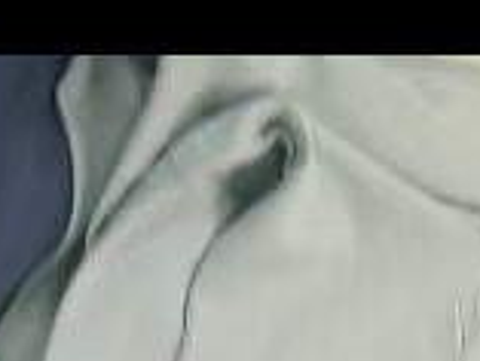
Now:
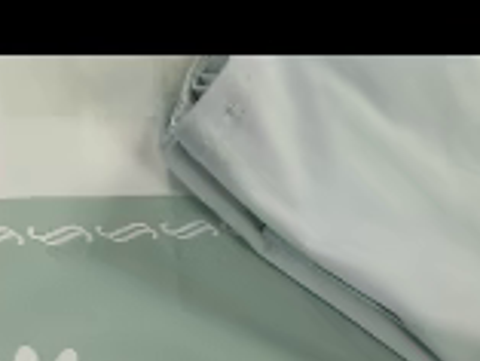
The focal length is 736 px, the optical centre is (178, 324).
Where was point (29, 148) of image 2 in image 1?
out of view
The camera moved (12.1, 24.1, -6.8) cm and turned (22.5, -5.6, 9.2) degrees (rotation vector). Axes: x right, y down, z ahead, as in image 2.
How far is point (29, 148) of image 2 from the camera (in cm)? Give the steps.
In image 1: out of view, so can't triangulate
Estimated depth ≈ 36.1 cm
